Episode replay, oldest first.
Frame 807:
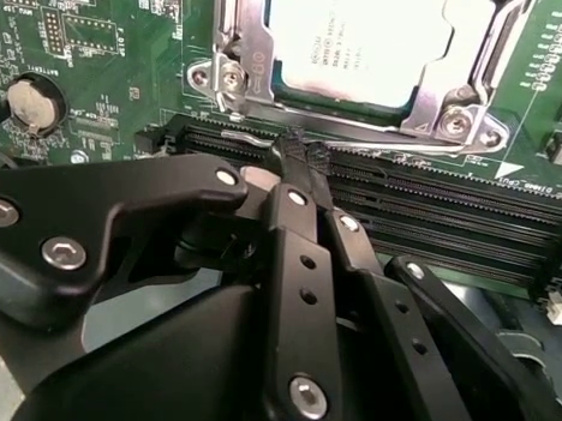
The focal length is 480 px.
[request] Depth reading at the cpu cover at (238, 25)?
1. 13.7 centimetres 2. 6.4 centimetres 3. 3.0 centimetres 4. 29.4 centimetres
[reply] 1
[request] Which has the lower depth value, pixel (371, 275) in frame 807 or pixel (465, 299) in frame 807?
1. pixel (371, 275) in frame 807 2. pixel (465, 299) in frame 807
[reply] 1
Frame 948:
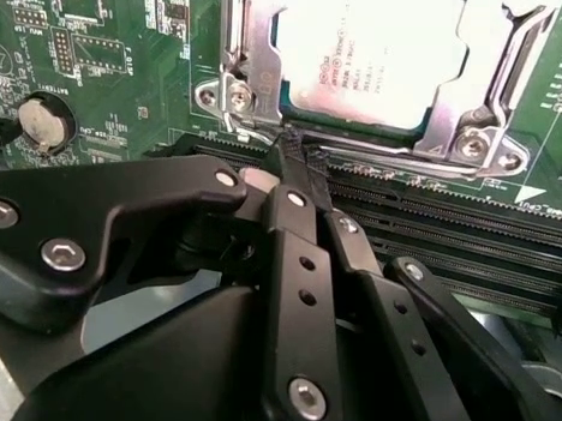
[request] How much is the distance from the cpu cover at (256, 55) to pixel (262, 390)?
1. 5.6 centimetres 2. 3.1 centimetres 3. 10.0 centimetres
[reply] 3
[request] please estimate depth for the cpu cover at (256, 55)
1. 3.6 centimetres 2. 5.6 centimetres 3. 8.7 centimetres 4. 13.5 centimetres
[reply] 4
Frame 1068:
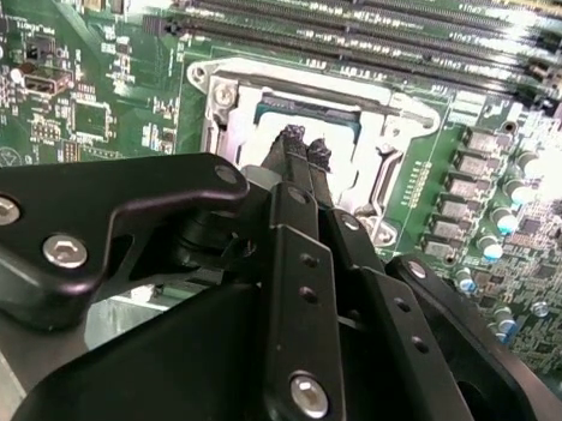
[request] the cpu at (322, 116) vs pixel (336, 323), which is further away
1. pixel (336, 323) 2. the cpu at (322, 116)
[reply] 2
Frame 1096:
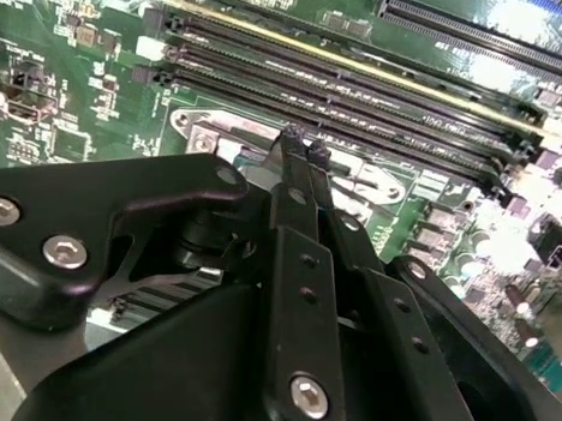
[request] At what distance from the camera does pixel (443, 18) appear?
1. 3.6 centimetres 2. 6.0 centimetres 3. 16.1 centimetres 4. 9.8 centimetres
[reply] 3
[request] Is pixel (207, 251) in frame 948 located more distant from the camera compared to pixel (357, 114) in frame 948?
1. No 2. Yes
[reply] 1
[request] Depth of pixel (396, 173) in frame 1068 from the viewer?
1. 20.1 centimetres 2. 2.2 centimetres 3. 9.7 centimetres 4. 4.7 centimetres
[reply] 1
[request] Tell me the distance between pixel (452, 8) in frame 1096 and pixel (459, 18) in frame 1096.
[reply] 0.6 centimetres
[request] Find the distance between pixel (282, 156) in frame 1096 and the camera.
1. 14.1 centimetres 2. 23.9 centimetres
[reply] 1
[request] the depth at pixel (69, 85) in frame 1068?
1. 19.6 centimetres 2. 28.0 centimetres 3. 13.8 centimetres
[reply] 1
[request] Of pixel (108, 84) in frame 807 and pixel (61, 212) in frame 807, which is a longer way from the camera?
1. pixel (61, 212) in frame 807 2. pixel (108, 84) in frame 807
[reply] 2
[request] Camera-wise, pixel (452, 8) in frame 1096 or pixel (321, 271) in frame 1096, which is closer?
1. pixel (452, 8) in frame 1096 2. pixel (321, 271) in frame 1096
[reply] 2
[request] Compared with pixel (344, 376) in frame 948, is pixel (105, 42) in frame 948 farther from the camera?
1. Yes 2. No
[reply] 1
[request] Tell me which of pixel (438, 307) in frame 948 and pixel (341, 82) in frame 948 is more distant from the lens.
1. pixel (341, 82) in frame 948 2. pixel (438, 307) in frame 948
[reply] 1
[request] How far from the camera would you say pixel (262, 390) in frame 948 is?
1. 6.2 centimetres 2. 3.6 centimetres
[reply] 1
